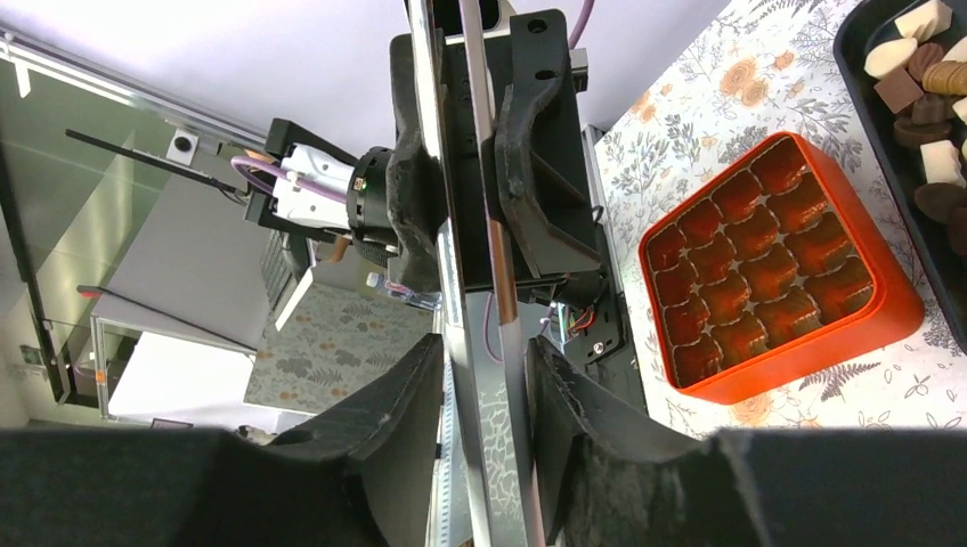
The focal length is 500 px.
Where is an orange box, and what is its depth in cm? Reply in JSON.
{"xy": [851, 274], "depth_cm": 36.0}
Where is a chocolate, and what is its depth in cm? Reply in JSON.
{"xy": [898, 90], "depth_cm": 38.0}
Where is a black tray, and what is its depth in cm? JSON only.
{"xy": [868, 29], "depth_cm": 42.8}
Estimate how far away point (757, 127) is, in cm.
51.0
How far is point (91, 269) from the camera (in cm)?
362.5
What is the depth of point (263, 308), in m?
2.276
